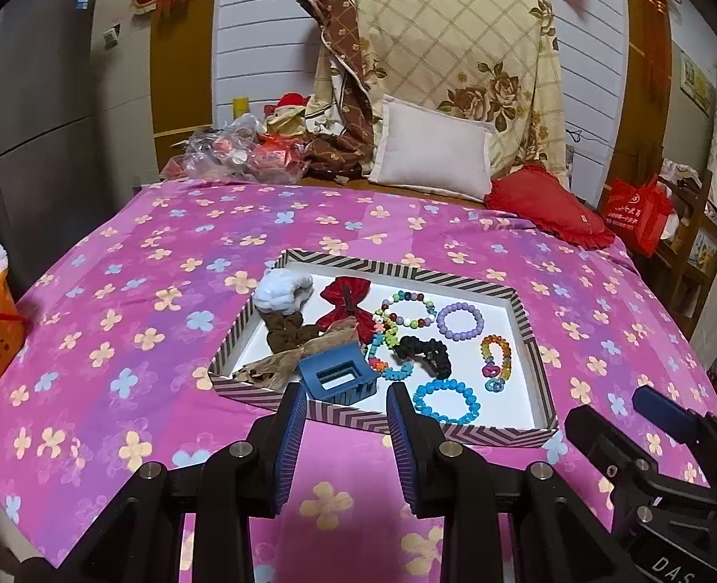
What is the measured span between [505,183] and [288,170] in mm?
675

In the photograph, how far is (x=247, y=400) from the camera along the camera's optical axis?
0.835 feet

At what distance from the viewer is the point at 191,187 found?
71.6 centimetres

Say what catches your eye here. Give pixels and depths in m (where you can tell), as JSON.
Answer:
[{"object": "red cushion", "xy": [547, 207], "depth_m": 0.734}, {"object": "striped shallow box", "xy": [532, 357], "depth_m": 0.306}, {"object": "red bag", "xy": [637, 217]}, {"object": "blue bead bracelet", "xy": [446, 402]}, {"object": "black scrunchie", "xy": [422, 352], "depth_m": 0.305}, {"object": "rainbow bracelet", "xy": [496, 362]}]

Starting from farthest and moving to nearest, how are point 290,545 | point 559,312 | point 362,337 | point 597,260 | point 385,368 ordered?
point 597,260, point 559,312, point 362,337, point 385,368, point 290,545

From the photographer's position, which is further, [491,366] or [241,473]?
[491,366]

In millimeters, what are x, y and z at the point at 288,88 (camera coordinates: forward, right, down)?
(983, -263, -797)

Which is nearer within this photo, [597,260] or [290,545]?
[290,545]

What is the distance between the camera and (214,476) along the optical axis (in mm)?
61

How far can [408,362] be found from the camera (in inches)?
12.55

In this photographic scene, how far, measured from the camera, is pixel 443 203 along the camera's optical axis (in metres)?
0.736

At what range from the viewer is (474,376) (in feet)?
1.020

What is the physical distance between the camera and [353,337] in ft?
0.987

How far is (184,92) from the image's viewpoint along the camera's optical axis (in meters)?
0.956

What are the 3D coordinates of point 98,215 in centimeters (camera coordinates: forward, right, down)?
(104.7, -124.0, -39.6)

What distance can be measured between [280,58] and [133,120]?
2.635 feet

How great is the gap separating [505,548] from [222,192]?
2.844 feet

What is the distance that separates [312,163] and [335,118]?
18.6 centimetres
